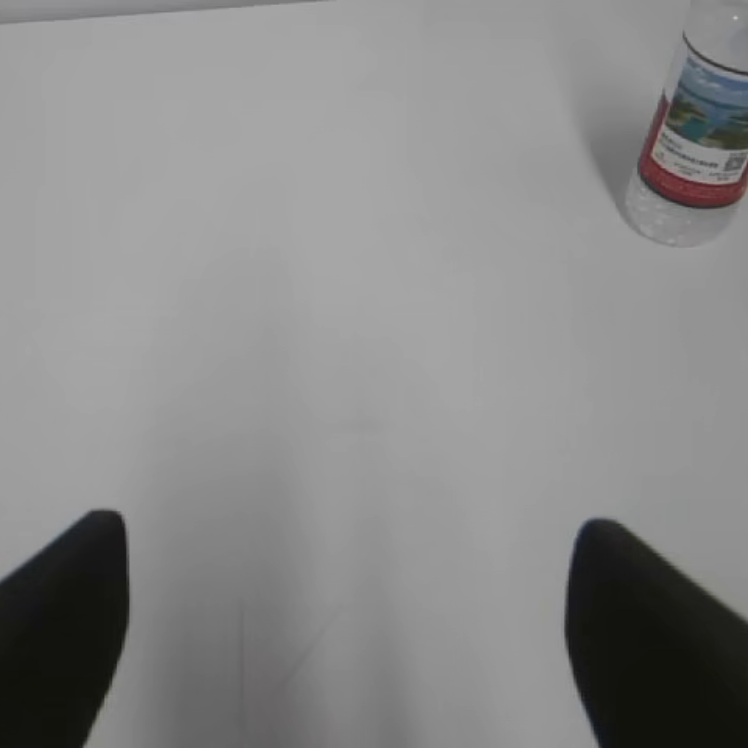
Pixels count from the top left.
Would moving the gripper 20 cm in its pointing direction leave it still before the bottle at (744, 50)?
Yes

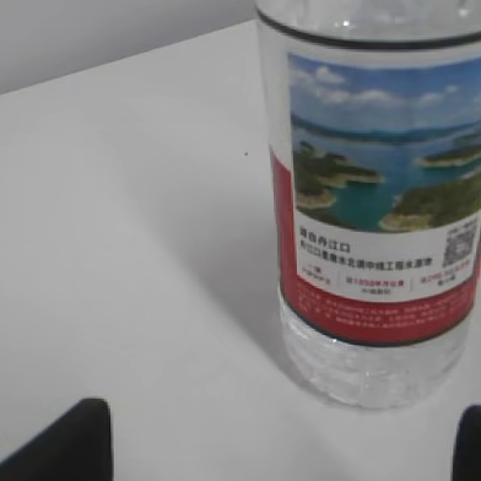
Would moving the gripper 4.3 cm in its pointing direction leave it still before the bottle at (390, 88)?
No

